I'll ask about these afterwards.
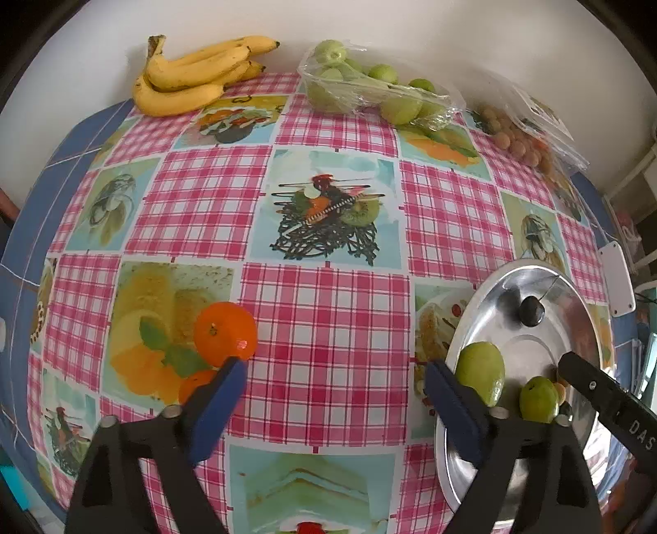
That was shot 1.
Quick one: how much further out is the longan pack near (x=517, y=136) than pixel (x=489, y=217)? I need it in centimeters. 4.0
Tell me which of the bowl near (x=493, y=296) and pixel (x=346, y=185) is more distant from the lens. pixel (x=346, y=185)
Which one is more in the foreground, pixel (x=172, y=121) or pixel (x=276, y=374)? pixel (x=276, y=374)
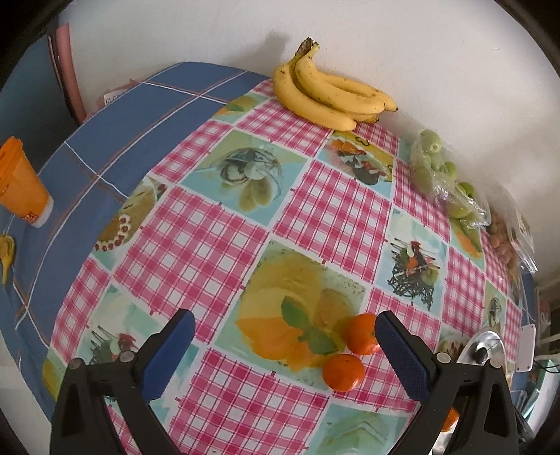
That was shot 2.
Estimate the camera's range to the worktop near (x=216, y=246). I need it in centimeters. 20.3
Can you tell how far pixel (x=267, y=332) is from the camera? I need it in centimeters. 17.4
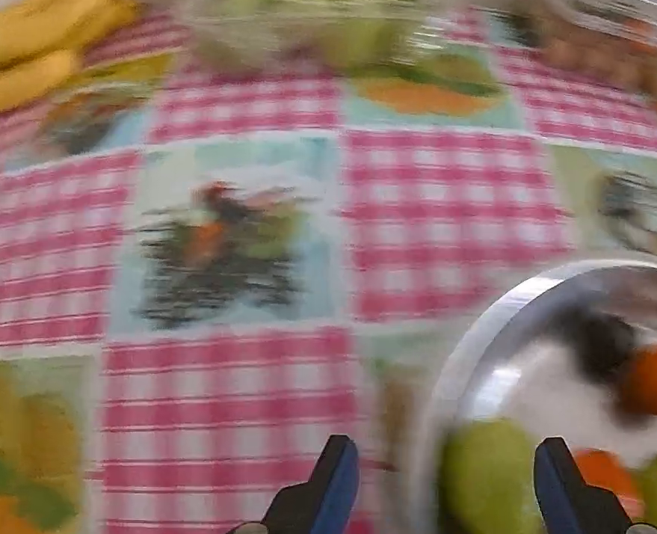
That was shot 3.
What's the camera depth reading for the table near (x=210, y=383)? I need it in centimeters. 19.2
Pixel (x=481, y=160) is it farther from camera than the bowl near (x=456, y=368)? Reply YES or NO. YES
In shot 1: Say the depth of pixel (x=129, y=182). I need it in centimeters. 19.0
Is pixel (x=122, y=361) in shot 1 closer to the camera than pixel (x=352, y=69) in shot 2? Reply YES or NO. YES
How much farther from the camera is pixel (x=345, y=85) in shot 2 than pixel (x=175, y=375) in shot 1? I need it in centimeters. 15.1
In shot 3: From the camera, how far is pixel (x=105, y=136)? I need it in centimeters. 27.5
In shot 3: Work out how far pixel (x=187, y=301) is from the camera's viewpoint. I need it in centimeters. 21.3
